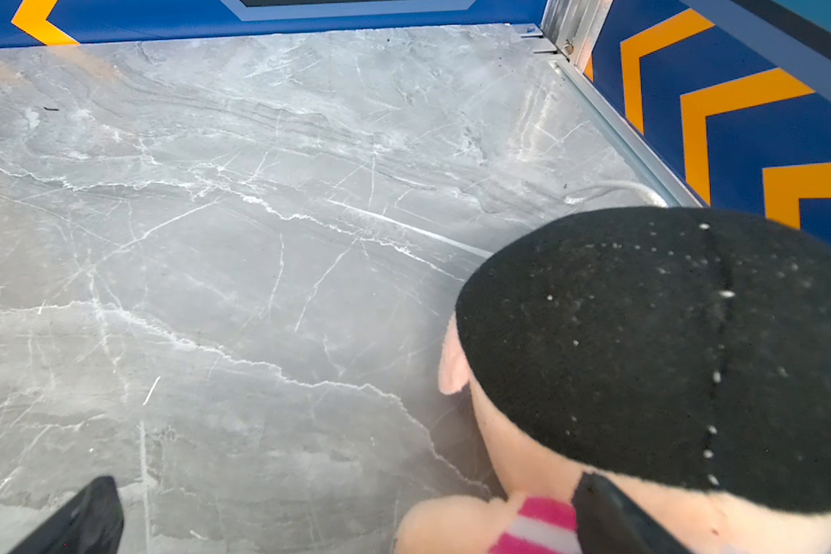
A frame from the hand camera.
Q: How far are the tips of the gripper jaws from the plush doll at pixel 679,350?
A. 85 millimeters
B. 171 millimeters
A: A
